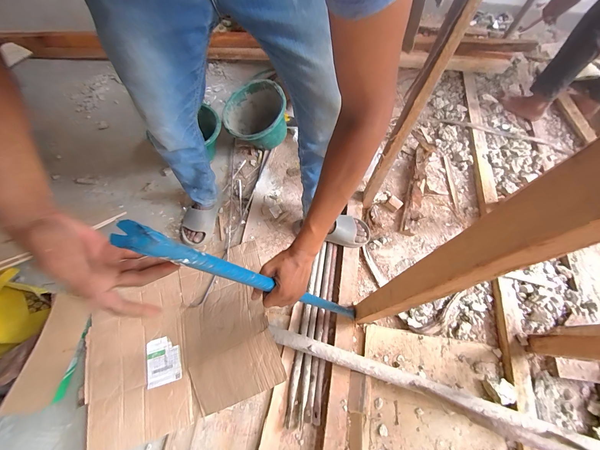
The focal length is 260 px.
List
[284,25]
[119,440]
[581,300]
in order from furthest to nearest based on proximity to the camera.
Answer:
[581,300] > [119,440] > [284,25]

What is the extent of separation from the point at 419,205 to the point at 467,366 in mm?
576

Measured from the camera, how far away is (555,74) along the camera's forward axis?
3.473 feet

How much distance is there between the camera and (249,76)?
1.456 m

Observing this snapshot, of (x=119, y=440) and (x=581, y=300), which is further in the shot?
(x=581, y=300)

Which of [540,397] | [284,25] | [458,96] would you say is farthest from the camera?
[458,96]

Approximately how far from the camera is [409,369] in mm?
813

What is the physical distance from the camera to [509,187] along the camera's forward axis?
1099 millimetres

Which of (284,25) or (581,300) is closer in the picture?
(284,25)

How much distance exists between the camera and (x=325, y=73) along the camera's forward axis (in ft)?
1.655

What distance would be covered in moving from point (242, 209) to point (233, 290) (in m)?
0.331

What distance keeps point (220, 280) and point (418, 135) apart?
3.563 feet

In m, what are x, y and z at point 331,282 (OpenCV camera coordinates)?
(0.113, 0.204, 0.922)

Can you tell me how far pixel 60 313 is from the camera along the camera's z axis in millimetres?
693

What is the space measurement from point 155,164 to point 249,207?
1.749 feet

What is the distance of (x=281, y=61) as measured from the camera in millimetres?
515

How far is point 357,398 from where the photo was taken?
0.754 metres

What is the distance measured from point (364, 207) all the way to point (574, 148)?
1.093 meters

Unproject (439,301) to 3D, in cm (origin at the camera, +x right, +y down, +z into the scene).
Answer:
(49.3, 26.9, 92.3)

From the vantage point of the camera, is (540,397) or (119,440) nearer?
(119,440)

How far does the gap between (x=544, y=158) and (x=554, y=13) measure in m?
0.604

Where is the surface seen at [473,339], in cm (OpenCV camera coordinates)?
(58.1, 38.3, 87.3)

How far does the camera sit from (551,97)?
1.181m
